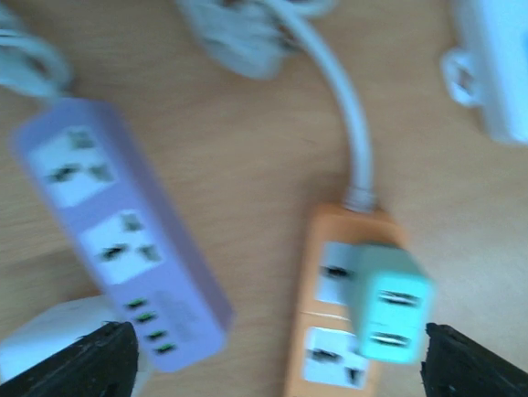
<question>Suppose the picture is mirrored top-to-bottom. Is the orange power strip at x=333, y=366 then to the left or right of the white adapter?</question>
<answer>right</answer>
<question>If this photo were flipped top-to-bottom, which side of the green plug would the white adapter be on: right or left?</question>
<answer>left</answer>
<question>To pass between the purple power strip at x=114, y=229 and the green plug without going around either, which side of the purple power strip at x=114, y=229 should the fingers skim past, left or right?</question>
<answer>right</answer>
<question>Counting sideways only, which of the purple power strip at x=114, y=229 or the orange power strip at x=333, y=366 sits farther from the left side of the frame?</question>
<answer>the orange power strip</answer>
